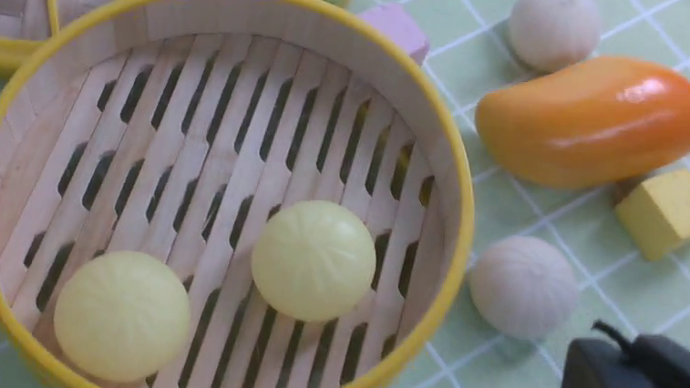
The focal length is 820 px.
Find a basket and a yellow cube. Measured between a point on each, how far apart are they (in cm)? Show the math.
Basket: pixel (219, 103), depth ≈ 42.3 cm
Yellow cube: pixel (673, 208), depth ≈ 41.9 cm
Gap across the image ≈ 23.7 cm
Depth gap = 42.3 - 41.9 = 0.4 cm
Straight-line distance = √(gap across the image² + depth gap²) = √(23.7² + 0.4²) = 23.7 cm
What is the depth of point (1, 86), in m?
0.437
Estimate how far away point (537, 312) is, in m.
0.388
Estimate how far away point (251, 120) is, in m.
0.421
